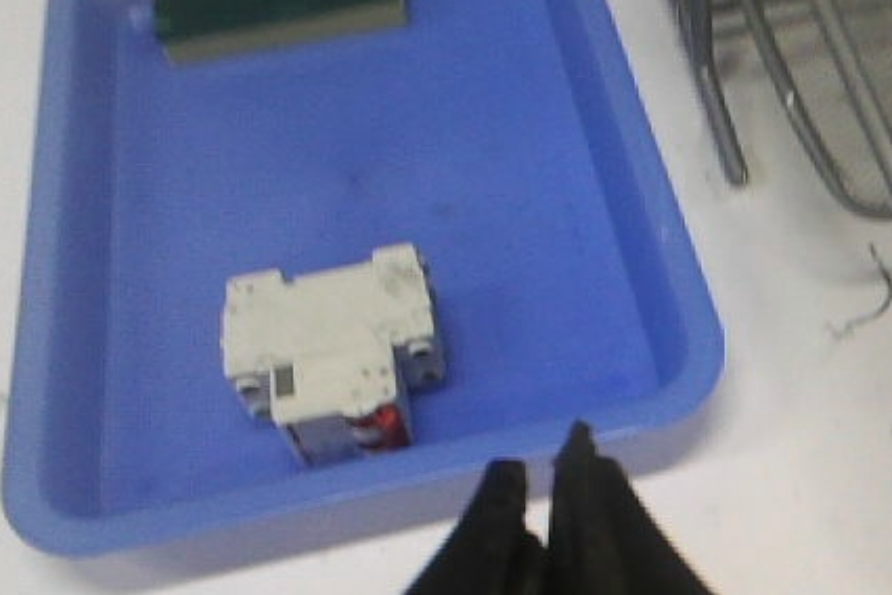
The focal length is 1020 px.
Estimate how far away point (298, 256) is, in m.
0.440
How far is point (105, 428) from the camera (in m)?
0.395
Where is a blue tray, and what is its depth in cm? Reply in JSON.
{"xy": [478, 135], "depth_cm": 47.3}
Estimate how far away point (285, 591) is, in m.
0.359
